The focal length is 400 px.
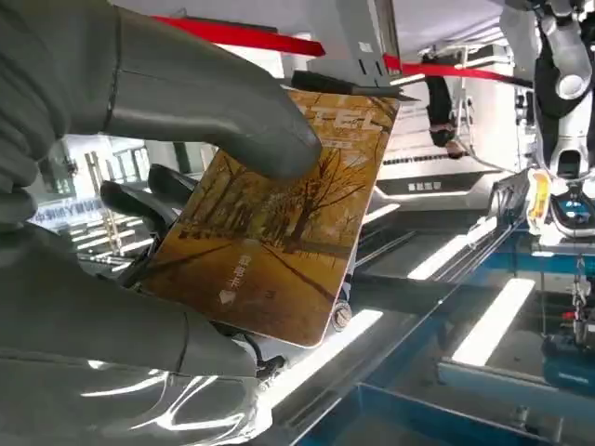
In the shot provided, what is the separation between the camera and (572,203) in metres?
1.770

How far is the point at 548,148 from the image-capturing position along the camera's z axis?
1570 millimetres

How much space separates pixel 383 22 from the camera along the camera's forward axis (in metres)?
1.682

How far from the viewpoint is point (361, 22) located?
4.004ft

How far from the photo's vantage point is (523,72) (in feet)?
9.385

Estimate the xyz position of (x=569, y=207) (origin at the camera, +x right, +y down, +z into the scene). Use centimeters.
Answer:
(123.7, -7.0, 176.9)

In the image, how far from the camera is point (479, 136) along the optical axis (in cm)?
687.4

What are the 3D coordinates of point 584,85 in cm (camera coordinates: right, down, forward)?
(102.4, -49.0, 138.6)

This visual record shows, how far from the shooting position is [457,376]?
2376 millimetres

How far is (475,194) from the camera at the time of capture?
7.564m

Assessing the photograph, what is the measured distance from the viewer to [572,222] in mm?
1749
